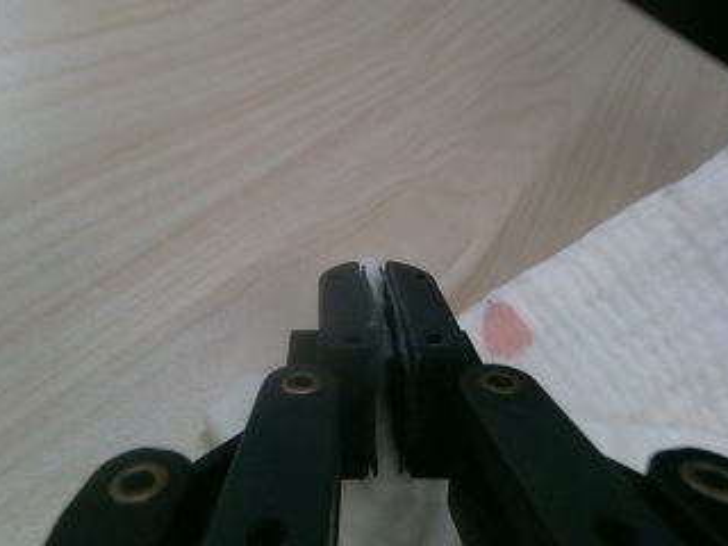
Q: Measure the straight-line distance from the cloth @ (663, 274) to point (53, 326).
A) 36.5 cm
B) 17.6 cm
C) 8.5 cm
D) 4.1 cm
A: B
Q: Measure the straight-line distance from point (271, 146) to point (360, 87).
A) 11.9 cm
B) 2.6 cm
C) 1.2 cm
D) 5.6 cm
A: D
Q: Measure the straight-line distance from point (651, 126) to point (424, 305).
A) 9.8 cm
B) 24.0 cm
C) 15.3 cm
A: B
